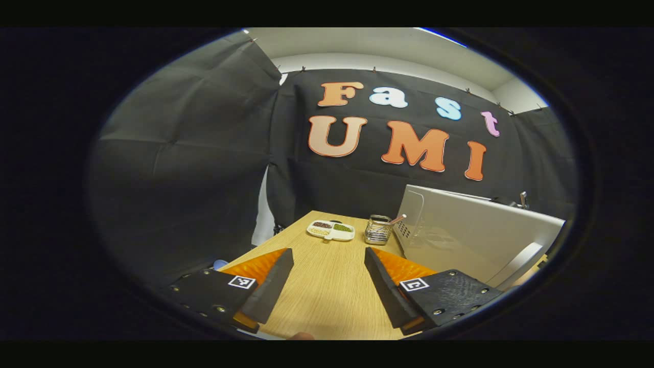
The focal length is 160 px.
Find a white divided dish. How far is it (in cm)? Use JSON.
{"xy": [331, 230], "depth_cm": 53.4}
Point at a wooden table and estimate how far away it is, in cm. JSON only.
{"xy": [327, 292], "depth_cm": 23.4}
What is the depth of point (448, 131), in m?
0.707
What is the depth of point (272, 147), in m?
0.991
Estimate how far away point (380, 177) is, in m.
0.836
